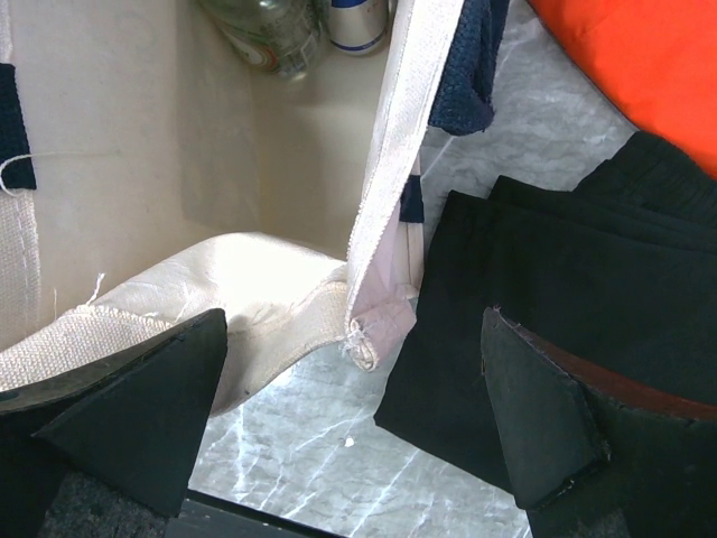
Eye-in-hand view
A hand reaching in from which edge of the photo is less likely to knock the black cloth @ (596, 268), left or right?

left

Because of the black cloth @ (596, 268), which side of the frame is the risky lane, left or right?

right

